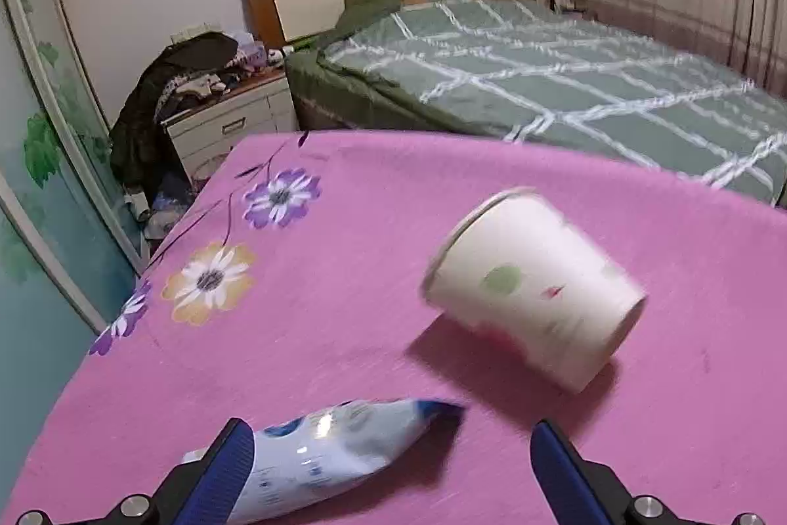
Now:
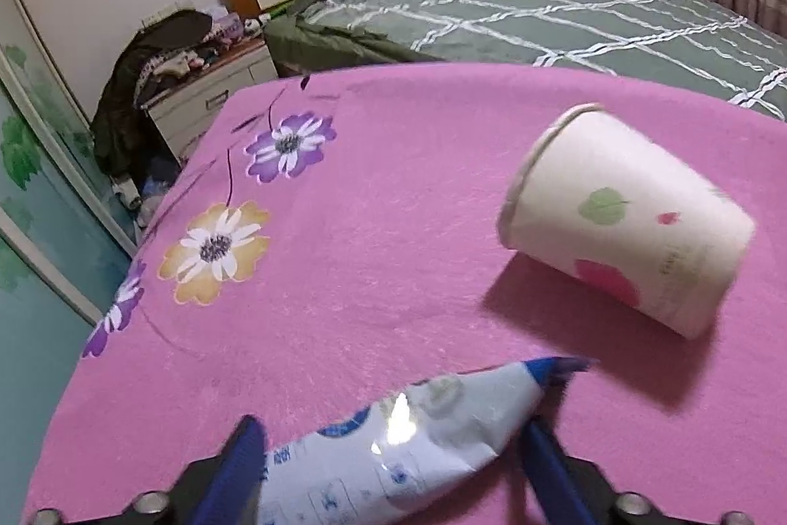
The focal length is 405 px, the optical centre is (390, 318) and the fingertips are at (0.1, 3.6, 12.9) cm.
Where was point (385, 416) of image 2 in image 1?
[313, 425]
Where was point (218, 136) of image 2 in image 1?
[224, 179]
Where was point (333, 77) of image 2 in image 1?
[328, 138]
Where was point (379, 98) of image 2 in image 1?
[363, 163]
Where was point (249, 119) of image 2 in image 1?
[251, 168]
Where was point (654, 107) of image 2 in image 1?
[604, 185]
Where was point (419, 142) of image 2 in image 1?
[390, 206]
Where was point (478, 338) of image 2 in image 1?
[399, 376]
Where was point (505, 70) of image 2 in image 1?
[477, 145]
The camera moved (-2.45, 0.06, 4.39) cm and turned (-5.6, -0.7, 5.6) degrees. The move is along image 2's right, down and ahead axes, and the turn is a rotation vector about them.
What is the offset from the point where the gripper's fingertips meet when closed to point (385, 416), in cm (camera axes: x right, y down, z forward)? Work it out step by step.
Match in image 1: (313, 425)
Lens distortion: small
Without the rotation = (313, 425) rotated by (5.6, 0.7, -5.6) degrees = (328, 390)
Disparity in x = 328 − 385 = -57 px
Pixels from centre = 328 − 390 = -62 px
Depth = (focal length × move right − pixels from centre × move ahead) ÷ disparity = (405 × (-2.45) − (-62) × 4.39) ÷ (-57) = (-992.25 − (-272.18)) ÷ (-57) = -720.07 ÷ (-57) = 12.6 cm
Right of the camera = (x − centre x) × depth ÷ focal length = (385 − 390) × 12.6 ÷ 405 = -0.2 cm
Down from the camera = (y − centre y) × depth ÷ focal length = (416 − 318) × 12.6 ÷ 405 = 3.0 cm
From the fingertips = (right, down, depth) − fingertips = (-0.2, 3.0, 12.6) − (0.1, 3.6, 12.9) = (-0.3, -0.6, -0.3) cm
Would the fingertips close on that exact spot? yes
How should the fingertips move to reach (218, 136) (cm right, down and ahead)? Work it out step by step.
Match in image 1: (224, 179)
Lens distortion: too large to triangulate
Depth by eye ≈ 27.5 cm
Right of the camera ≈ -13.5 cm
Down from the camera ≈ -14.3 cm
From the fingertips = (right, down, depth) − fingertips = (-13.5, -14.3, 27.5) − (0.1, 3.6, 12.9) = (-13.6, -17.9, 14.6) cm
Would the fingertips close on that exact spot? no
